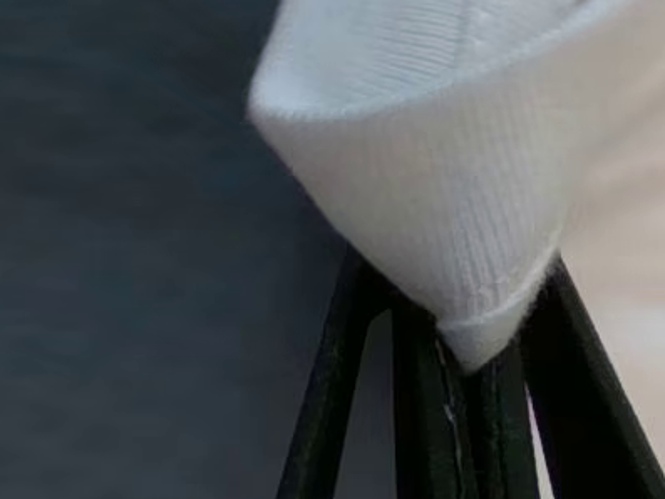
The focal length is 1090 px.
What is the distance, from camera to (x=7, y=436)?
0.137 meters

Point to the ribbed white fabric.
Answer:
(448, 195)

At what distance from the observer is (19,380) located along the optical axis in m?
0.135

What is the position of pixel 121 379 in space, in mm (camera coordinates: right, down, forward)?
(-27, 17, 140)

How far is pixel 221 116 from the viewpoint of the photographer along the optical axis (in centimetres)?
13.8

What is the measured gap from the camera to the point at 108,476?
143mm

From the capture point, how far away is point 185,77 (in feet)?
0.441

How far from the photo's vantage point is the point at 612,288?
15.6 centimetres

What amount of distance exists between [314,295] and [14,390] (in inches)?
1.62

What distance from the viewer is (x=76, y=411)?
0.139m

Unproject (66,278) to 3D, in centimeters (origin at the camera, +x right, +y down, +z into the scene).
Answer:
(-3.3, 0.4, 13.4)

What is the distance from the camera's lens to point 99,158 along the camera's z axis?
5.21 inches
